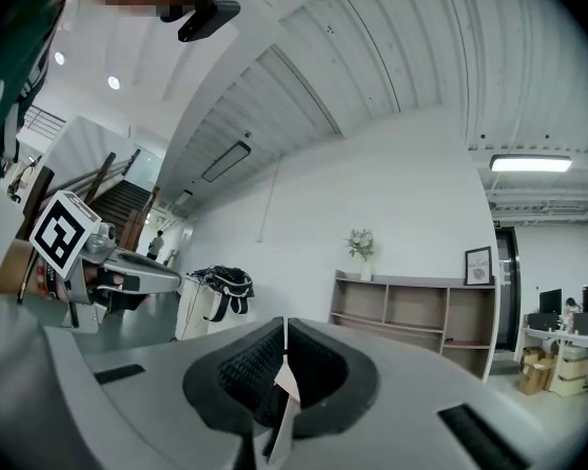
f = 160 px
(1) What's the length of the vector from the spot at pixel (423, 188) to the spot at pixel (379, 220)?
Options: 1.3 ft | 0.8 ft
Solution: 1.3 ft
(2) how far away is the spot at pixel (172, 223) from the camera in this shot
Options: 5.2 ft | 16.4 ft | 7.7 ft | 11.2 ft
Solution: 16.4 ft
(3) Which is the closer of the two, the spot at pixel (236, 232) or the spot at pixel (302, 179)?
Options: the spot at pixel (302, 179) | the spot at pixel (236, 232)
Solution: the spot at pixel (302, 179)
